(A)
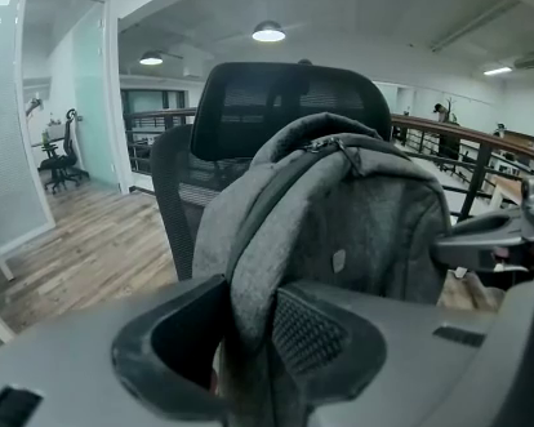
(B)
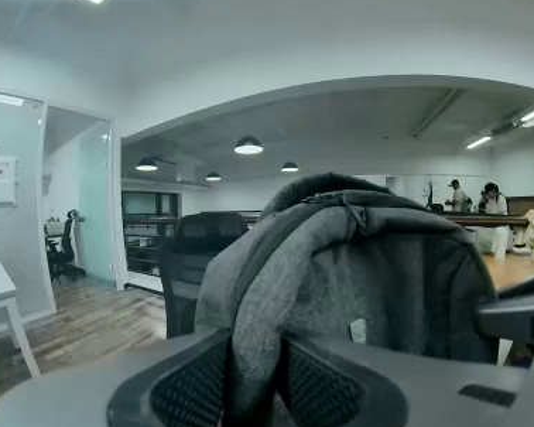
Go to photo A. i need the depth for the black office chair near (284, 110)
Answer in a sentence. The distance from the camera to the black office chair near (284, 110) is 30 cm.
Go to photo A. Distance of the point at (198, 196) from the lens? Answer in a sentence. The point at (198, 196) sits 33 cm from the camera.
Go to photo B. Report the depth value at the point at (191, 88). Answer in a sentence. The point at (191, 88) appears at a camera distance of 222 cm.
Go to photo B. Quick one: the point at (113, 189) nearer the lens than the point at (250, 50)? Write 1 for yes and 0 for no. 0
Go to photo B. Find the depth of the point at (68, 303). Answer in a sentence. The point at (68, 303) is at a depth of 194 cm.
